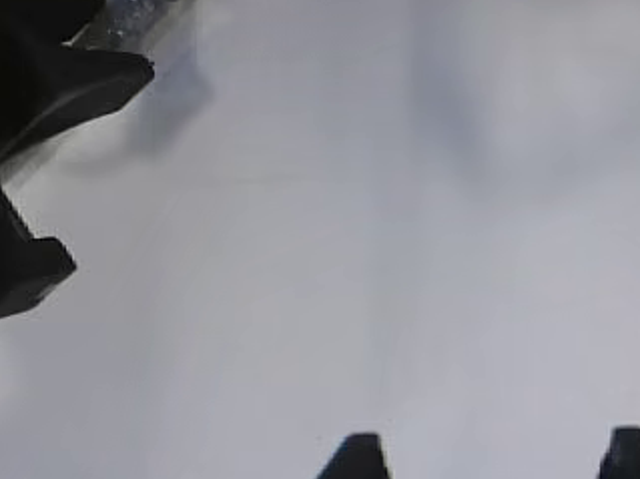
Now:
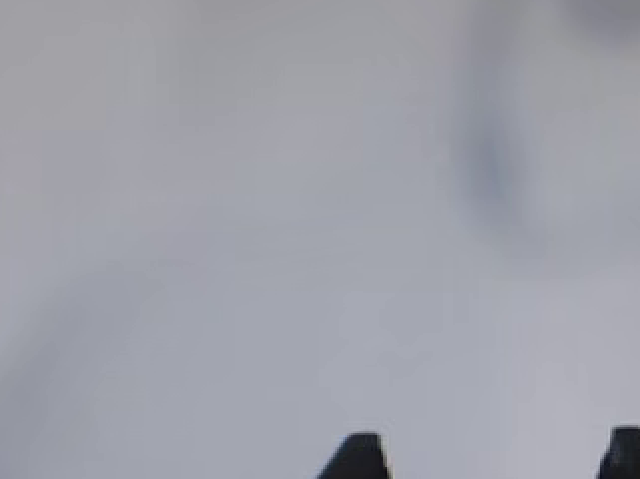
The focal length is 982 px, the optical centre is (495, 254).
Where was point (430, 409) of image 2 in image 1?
[379, 386]
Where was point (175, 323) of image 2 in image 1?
[113, 337]
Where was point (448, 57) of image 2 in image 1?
[335, 21]
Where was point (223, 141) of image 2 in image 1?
[126, 144]
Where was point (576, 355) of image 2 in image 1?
[517, 310]
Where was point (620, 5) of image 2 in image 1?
out of view
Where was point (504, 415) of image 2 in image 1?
[454, 382]
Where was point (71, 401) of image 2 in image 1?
[26, 430]
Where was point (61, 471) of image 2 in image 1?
out of view
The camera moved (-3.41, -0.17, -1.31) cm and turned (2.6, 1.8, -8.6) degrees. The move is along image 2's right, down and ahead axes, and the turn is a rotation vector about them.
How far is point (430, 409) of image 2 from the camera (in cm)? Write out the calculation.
Same point in image 1: (379, 386)
Lens distortion: small
With the camera's turn undone = (379, 386) rotated by (-2.6, -1.8, 8.6) degrees = (325, 411)
Shift in x = 325 − 430 = -105 px
Pixels from centre = 325 − 495 = -170 px
Depth = (focal length × move right − pixels from centre × move ahead) ÷ shift = (982 × (-3.41) − (-170) × (-1.31)) ÷ (-105) = (-3348.62 − 222.7) ÷ (-105) = -3571.32 ÷ (-105) = 34.0 cm
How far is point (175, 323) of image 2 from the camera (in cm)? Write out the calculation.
Same point in image 1: (113, 337)
Lens distortion: small
With the camera's turn undone = (113, 337) rotated by (-2.6, -1.8, 8.6) degrees = (64, 322)
Shift in x = 64 − 175 = -111 px
Pixels from centre = 64 − 495 = -431 px
Depth = (focal length × move right − pixels from centre × move ahead) ÷ shift = (982 × (-3.41) − (-431) × (-1.31)) ÷ (-111) = (-3348.62 − 564.61) ÷ (-111) = -3913.23 ÷ (-111) = 35.3 cm
